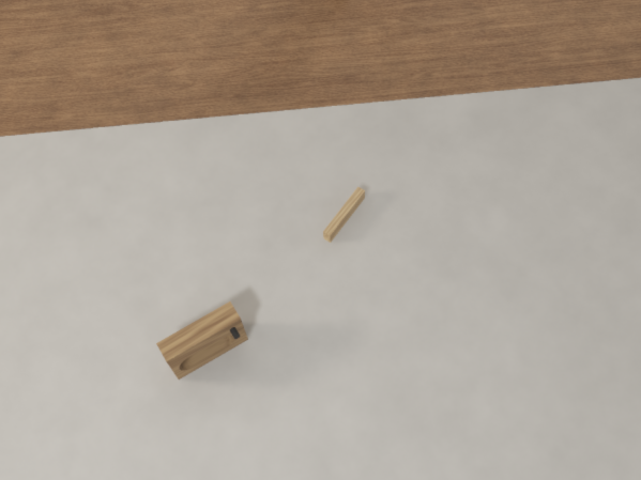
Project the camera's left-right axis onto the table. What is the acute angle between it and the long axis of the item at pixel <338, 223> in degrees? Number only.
55

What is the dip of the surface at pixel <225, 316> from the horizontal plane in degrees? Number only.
0

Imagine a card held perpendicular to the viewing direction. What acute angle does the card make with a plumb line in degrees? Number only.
63

